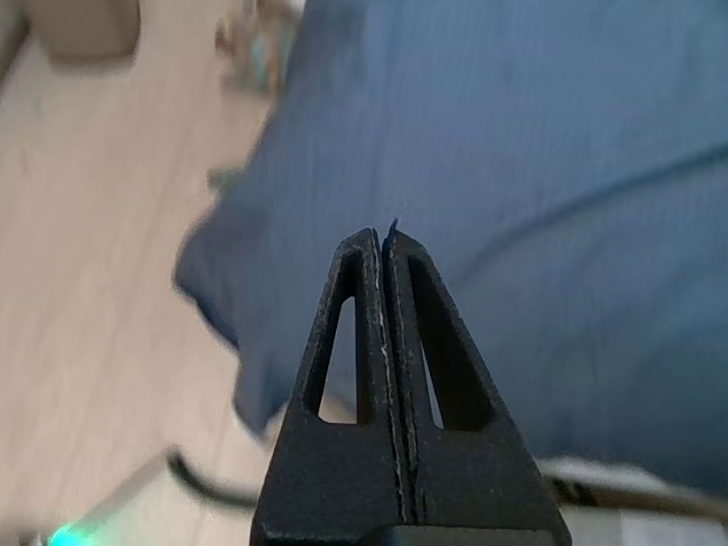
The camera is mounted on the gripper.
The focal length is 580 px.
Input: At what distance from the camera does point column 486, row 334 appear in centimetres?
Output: About 34.6 centimetres.
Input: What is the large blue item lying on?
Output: The large blue item is lying on a pale, light-coloured surface that looks like a floor.
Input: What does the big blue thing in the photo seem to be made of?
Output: It seems to be made of fabric.
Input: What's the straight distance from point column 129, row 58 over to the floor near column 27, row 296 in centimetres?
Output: About 55.4 centimetres.
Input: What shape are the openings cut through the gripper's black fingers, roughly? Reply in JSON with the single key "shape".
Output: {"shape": "triangle"}
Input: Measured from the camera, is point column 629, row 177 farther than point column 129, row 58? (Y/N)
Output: N.
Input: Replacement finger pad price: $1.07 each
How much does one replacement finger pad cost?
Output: $1.07
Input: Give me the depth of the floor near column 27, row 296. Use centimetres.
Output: About 92.9 centimetres.
